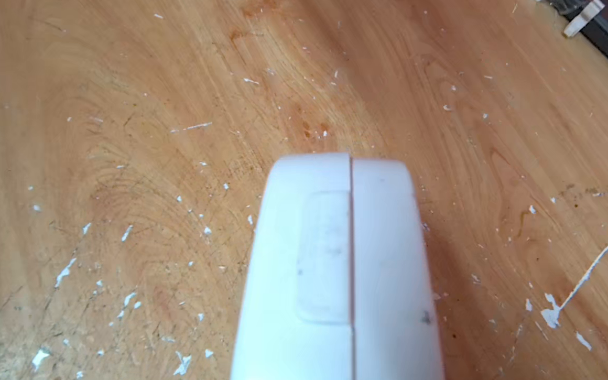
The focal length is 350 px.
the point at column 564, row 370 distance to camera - 170 millimetres
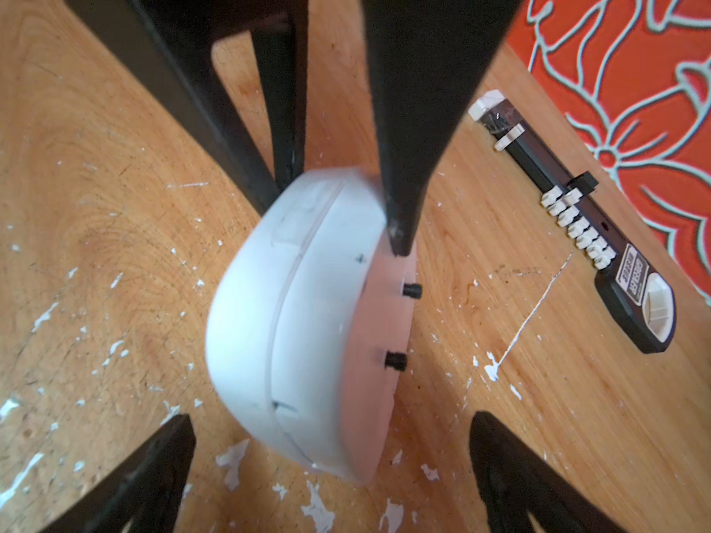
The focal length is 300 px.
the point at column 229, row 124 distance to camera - 72 millimetres
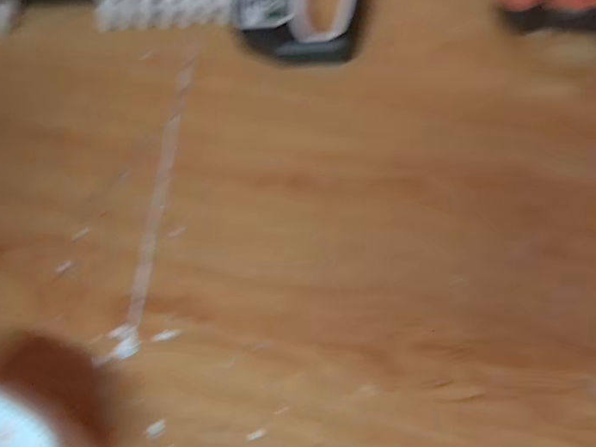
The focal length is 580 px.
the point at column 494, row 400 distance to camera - 259 millimetres
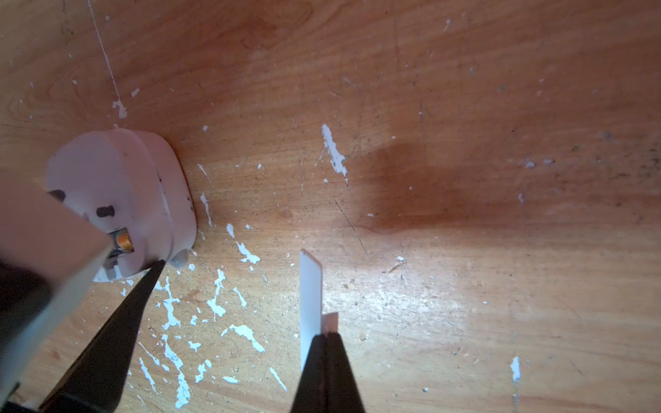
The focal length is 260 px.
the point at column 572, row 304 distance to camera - 120 millimetres
